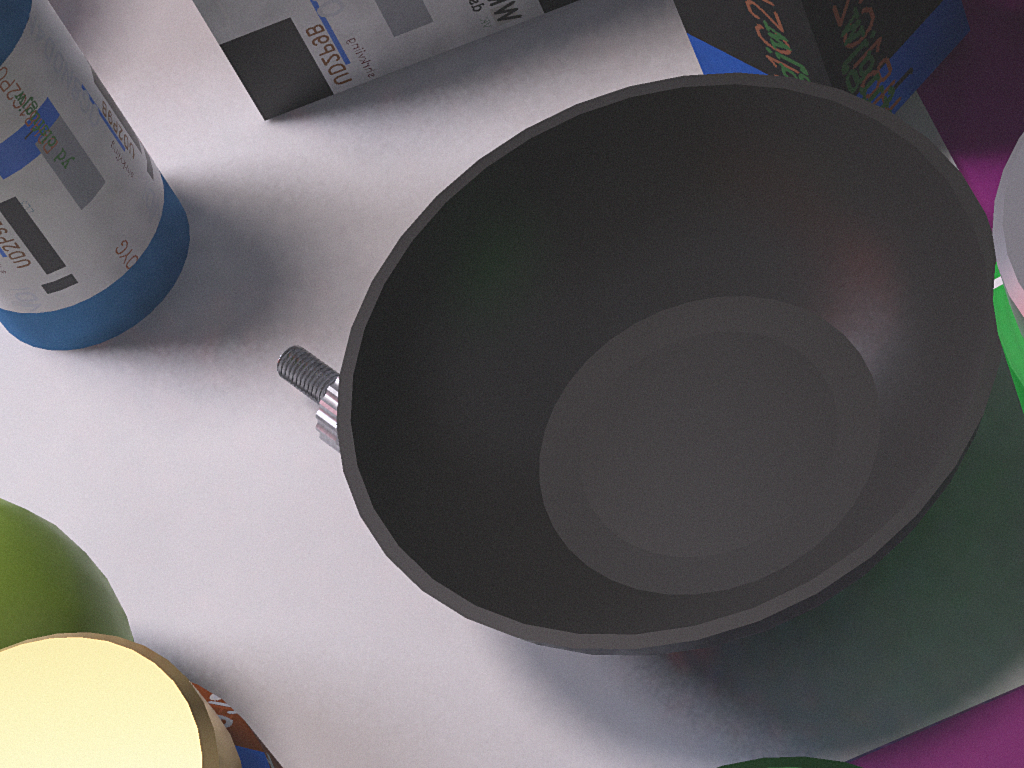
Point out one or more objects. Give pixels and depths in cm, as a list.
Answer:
- bowl [671, 364]: 61.8 cm

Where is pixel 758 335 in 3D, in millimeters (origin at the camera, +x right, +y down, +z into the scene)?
(50, -10, 615)

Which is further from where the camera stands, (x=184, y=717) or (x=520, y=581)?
(x=520, y=581)

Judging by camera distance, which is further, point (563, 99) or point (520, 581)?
point (563, 99)

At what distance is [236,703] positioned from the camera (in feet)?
1.999

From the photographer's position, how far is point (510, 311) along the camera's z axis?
0.623 m

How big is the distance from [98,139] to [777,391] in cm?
15.6

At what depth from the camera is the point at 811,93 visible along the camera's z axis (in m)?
0.600

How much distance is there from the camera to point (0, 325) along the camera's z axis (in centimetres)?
68.8

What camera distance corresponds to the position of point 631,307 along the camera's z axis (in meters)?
0.626

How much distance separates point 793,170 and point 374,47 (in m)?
0.120

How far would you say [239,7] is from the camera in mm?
668

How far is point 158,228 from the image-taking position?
669 millimetres

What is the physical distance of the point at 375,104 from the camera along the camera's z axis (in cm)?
69.0

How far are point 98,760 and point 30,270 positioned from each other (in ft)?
0.668

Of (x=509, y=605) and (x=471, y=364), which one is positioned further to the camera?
(x=471, y=364)

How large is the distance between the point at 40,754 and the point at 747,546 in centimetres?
16.7

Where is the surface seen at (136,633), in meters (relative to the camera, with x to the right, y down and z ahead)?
(-0.078, 0.052, 0.627)
